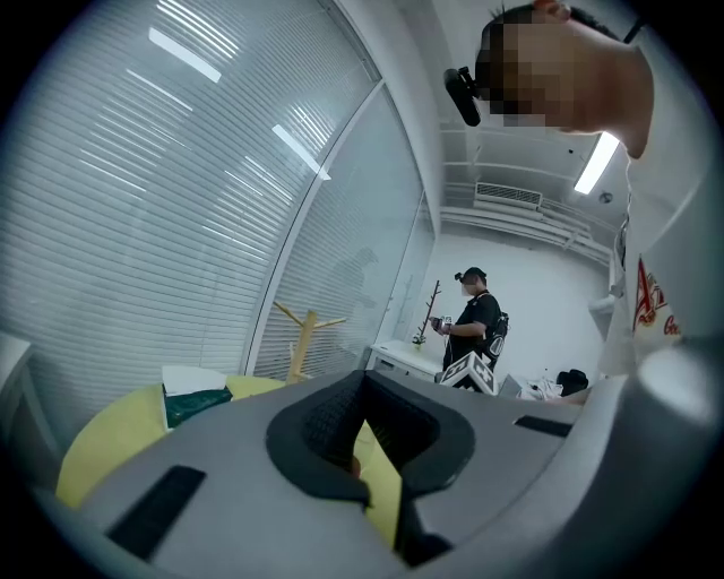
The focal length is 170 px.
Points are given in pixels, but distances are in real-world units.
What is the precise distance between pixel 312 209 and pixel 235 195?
29.4 cm

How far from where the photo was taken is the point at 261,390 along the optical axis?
17.88 inches

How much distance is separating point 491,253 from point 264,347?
9.507 feet

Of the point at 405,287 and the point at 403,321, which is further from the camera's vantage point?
the point at 403,321

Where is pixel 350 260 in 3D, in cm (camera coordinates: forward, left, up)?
(90.4, 6.2, 15.0)

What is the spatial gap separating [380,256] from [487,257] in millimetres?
2024

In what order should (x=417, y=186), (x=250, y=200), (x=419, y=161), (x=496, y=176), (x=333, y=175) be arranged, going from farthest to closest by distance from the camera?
1. (x=496, y=176)
2. (x=417, y=186)
3. (x=419, y=161)
4. (x=333, y=175)
5. (x=250, y=200)

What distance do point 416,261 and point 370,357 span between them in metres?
1.164

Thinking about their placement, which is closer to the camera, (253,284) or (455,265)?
(253,284)

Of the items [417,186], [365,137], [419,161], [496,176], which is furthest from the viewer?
[496,176]

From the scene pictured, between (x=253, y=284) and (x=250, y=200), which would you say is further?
(x=253, y=284)

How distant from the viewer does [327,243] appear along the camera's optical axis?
0.745 meters

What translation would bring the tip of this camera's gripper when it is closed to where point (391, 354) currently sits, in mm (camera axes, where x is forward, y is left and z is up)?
(1171, -230, -466)

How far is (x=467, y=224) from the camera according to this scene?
2.402 meters

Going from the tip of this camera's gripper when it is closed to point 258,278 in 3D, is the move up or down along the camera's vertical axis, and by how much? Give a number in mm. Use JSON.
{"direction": "up", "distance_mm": 87}

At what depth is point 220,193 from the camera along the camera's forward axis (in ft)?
1.169

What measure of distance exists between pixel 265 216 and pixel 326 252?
1.025 feet

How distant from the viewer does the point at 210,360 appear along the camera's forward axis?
0.430 m

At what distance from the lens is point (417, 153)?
120.3 centimetres

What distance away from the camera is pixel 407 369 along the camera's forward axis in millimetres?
1189

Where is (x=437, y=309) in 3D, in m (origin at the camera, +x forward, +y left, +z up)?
(2.297, -1.072, -0.295)

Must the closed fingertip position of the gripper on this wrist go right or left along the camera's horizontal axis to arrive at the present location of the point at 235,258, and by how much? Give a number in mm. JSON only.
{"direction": "left", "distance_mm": 397}

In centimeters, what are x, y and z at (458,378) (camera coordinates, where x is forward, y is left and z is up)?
(20.3, -13.5, -12.5)

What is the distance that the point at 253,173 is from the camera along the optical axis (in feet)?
1.356

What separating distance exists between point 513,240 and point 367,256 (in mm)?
2556

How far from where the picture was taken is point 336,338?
977 mm

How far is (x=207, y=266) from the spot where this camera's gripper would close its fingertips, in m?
0.537
